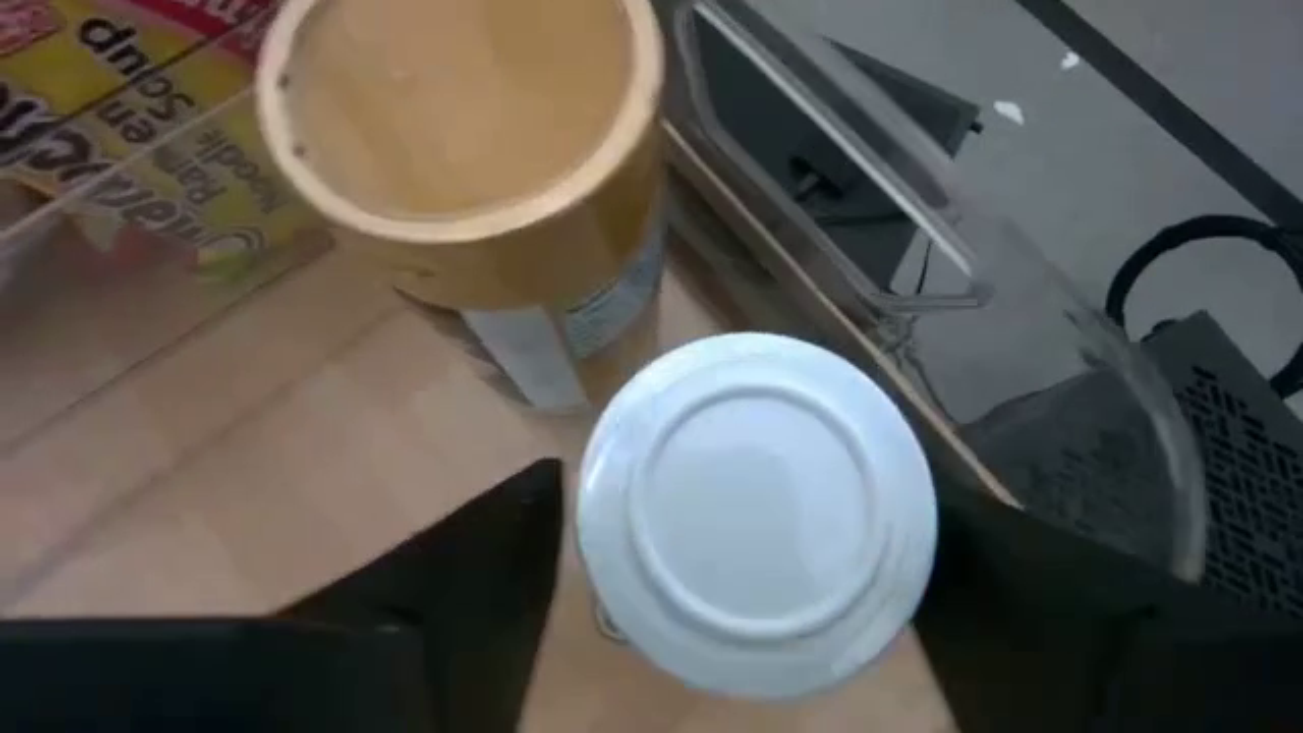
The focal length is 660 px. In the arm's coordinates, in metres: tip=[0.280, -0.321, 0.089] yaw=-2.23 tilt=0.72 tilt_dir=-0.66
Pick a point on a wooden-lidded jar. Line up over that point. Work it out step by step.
Wooden-lidded jar: at (467, 133)
Going straight down, the gripper lands at: (719, 481)
Offset right in the picture ≈ -0.040 m
Offset up in the picture ≈ 0.048 m
Picture right, in the arm's axes = (cos(yaw), sin(yaw)) = (cos(-2.23), sin(-2.23)) = (-0.612, -0.790)
Picture up, in the arm's axes = (-sin(yaw), cos(yaw)) = (0.790, -0.612)
Move = offset right * picture right + offset up * picture up = -0.040 * (-0.612, -0.790) + 0.048 * (0.790, -0.612) = (0.062, 0.002) m
New position = tip + move = (0.280, -0.321) + (0.062, 0.002) = (0.342, -0.319) m
Length of the move = sqrt(0.062^2 + 0.002^2) = 0.062 m
Lined up before moving (within 0.02 m)? 0.062 >= 0.02, so no
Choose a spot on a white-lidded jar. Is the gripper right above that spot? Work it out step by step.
White-lidded jar: at (758, 508)
Going straight down, the gripper lands at: (719, 481)
Offset right in the picture ≈ 0.003 m
Offset up in the picture ≈ -0.008 m
Picture right, in the arm's axes = (cos(yaw), sin(yaw)) = (cos(-2.23), sin(-2.23)) = (-0.612, -0.790)
Picture up, in the arm's axes = (-sin(yaw), cos(yaw)) = (0.790, -0.612)
Move = offset right * picture right + offset up * picture up = 0.003 * (-0.612, -0.790) + (-0.008) * (0.790, -0.612) = (-0.008, 0.003) m
New position = tip + move = (0.280, -0.321) + (-0.008, 0.003) = (0.272, -0.318) m
Length of the move = sqrt((-0.008)^2 + 0.003^2) = 0.009 m
Lined up (within 0.02 m)? 0.009 < 0.02, so yes
